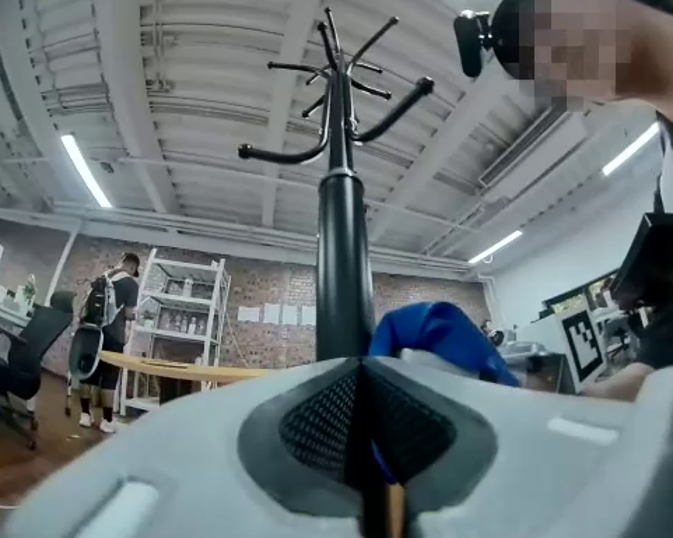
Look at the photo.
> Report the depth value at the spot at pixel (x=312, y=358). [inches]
approximately 127.7 in
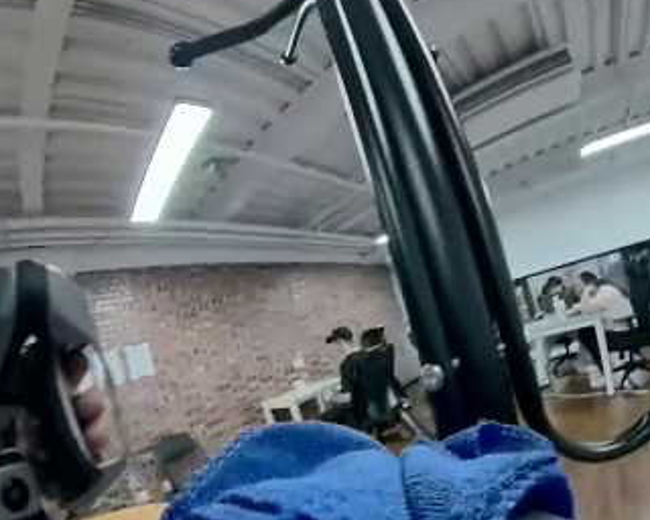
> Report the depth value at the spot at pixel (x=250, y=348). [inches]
approximately 143.4 in
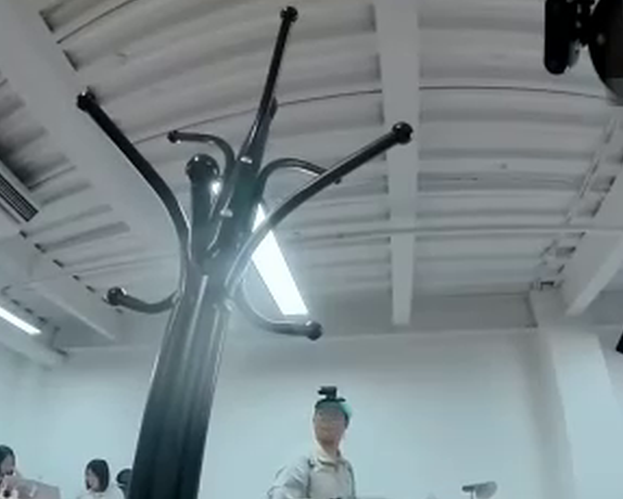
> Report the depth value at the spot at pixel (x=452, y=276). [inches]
approximately 117.6 in
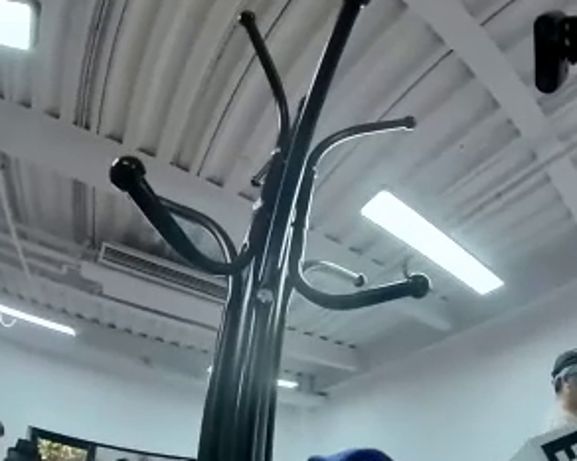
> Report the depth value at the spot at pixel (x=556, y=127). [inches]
approximately 60.0 in
